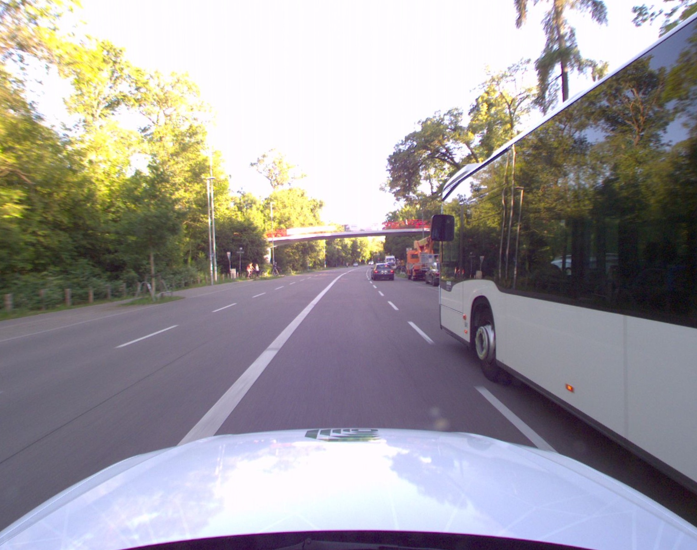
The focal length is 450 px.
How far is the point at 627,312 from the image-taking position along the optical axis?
9.52ft

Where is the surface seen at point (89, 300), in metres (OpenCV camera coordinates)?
(-12.03, 1.14, 20.41)

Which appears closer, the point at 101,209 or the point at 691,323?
the point at 691,323

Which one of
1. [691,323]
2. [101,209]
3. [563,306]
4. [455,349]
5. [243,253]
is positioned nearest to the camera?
[691,323]

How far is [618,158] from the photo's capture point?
5.28 m

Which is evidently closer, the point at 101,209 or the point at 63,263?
the point at 63,263

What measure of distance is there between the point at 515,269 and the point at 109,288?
71.6ft

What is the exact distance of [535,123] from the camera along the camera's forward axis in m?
4.57

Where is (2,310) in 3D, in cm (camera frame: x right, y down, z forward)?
(-1212, 122, 1533)

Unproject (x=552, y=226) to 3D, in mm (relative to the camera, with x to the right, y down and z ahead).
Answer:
(2312, -542, 5114)

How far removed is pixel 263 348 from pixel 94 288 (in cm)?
1702

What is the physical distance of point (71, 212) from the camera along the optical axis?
79.9 ft

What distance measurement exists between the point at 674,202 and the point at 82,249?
2587 centimetres

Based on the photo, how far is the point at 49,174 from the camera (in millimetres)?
17347

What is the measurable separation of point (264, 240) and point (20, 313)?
42.2 metres

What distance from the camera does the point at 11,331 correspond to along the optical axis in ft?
36.6

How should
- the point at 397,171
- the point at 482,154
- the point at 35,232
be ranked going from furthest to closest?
the point at 397,171 > the point at 35,232 > the point at 482,154

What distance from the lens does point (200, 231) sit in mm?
50164

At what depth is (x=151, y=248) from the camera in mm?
19398

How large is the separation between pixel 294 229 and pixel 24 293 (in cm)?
4822

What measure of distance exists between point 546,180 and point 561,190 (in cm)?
66

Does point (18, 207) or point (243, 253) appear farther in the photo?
point (243, 253)

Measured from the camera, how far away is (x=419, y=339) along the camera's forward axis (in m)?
8.79
